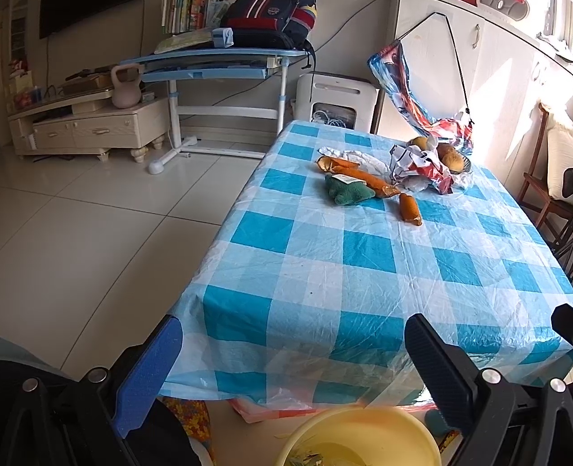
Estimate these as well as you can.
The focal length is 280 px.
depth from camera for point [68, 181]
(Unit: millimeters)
1180 mm
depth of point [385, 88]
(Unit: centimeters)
99 cm
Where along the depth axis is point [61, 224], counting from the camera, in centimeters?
91 cm
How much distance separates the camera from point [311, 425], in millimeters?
278 mm
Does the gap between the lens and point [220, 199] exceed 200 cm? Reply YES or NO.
NO
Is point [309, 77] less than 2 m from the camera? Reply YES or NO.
YES
